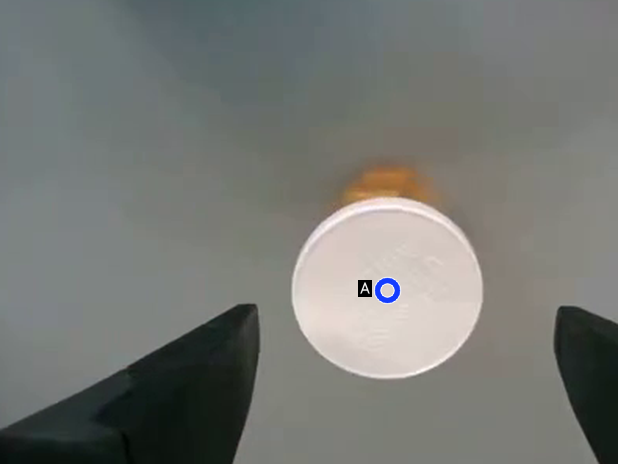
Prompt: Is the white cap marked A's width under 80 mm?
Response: Yes.

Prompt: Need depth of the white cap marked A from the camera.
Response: 112 mm.

